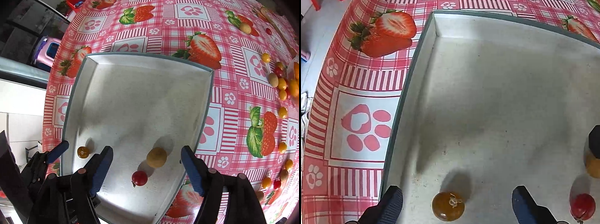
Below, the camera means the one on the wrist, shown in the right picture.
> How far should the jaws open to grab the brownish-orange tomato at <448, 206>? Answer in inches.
approximately 0.9 inches
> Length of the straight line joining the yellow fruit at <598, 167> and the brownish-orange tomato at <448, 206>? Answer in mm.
approximately 132 millimetres
